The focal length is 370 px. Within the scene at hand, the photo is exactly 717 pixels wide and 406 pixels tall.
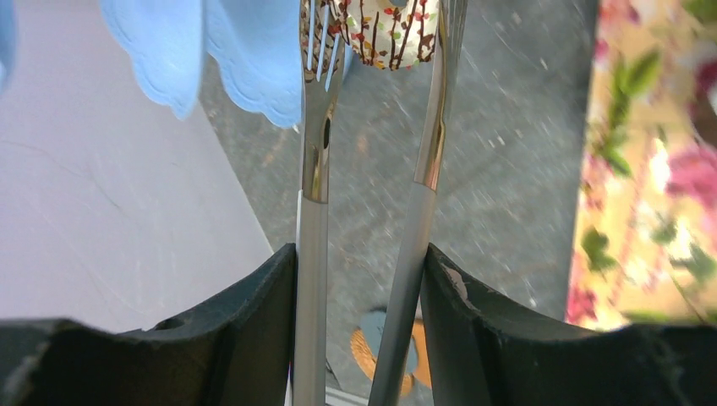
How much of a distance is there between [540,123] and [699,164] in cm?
8.2

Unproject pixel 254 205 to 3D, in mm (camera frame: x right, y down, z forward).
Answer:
(-162, 1, 537)

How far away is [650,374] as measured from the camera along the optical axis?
0.035 metres

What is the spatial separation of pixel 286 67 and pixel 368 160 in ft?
0.419

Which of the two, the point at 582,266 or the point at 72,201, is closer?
the point at 582,266

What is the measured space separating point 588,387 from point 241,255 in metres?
0.612

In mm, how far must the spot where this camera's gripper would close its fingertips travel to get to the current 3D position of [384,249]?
237

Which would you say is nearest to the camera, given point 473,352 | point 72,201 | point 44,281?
point 473,352

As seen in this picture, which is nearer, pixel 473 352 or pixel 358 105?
pixel 473 352

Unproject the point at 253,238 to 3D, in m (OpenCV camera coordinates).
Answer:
(-0.187, 0.057, 0.615)

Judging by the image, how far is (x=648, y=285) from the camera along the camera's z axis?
0.224m

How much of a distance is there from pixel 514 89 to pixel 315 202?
0.572ft

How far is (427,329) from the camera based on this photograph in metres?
0.132

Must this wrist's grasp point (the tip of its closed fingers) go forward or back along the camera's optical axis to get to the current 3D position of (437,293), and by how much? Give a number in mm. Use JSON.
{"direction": "back", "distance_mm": 36}

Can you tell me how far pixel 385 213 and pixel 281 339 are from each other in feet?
0.844

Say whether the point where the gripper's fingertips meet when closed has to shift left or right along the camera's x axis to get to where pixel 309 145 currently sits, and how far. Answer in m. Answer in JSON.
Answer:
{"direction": "left", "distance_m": 0.018}

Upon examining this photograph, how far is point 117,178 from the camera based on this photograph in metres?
0.513

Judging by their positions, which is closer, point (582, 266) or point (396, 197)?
point (582, 266)

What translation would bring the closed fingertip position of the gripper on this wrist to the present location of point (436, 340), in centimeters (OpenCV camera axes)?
(2.5, 2.4, -3.4)

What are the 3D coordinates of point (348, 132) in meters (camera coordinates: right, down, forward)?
(-0.015, -0.069, 0.352)

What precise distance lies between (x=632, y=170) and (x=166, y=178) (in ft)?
1.880

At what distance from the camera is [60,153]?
477mm

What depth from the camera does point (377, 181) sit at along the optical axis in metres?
0.351

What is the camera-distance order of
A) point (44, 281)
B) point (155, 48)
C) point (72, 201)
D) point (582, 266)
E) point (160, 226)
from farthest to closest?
1. point (160, 226)
2. point (72, 201)
3. point (44, 281)
4. point (155, 48)
5. point (582, 266)

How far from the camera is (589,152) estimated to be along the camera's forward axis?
20.8 centimetres

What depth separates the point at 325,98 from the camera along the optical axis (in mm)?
137

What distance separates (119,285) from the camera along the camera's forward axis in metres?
0.492
